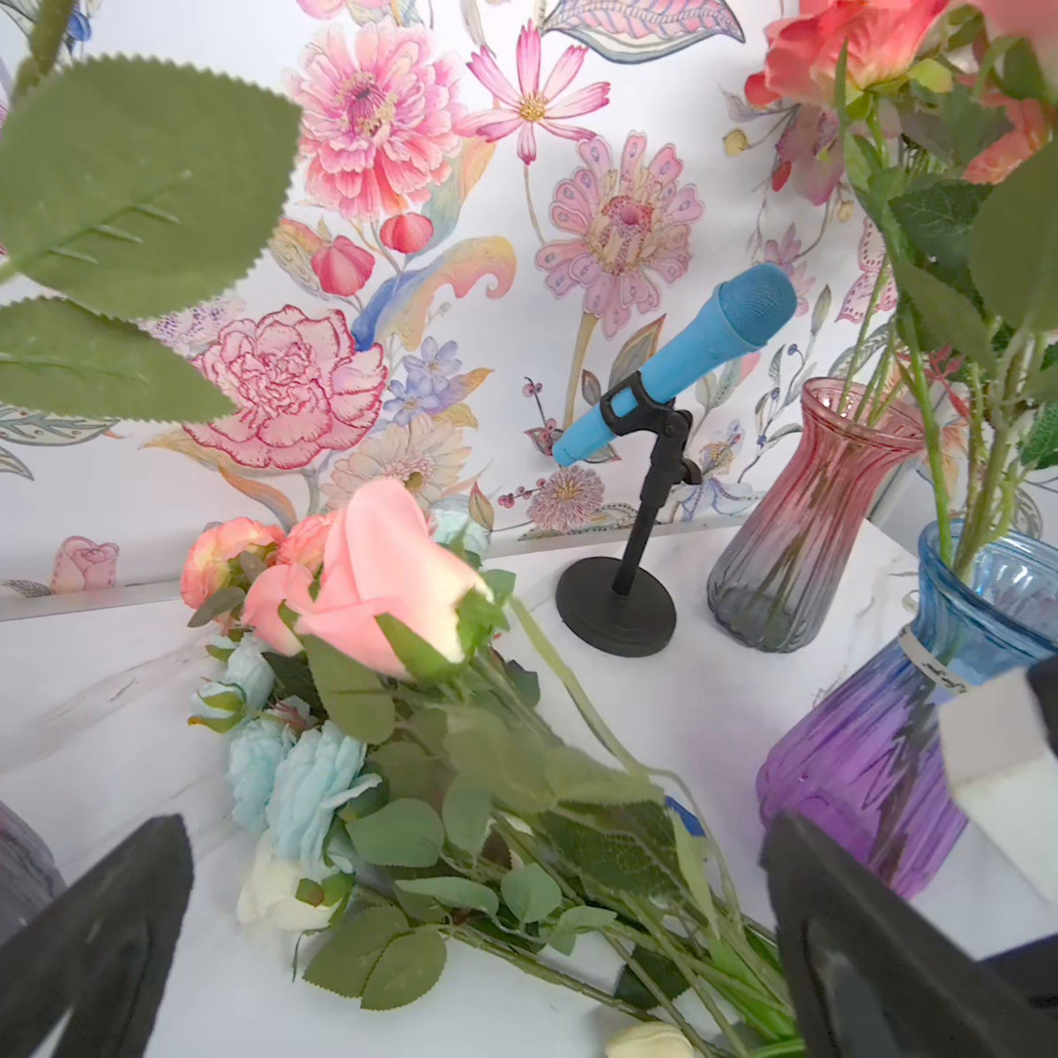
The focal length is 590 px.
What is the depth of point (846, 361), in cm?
67.2
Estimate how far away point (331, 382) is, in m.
0.478
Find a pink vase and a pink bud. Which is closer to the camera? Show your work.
Pink vase: pixel (772, 582), depth ≈ 51.7 cm
Pink bud: pixel (408, 229), depth ≈ 43.5 cm
Comparison: 43.5 < 51.7
Closer to the camera: pink bud
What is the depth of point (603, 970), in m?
0.324
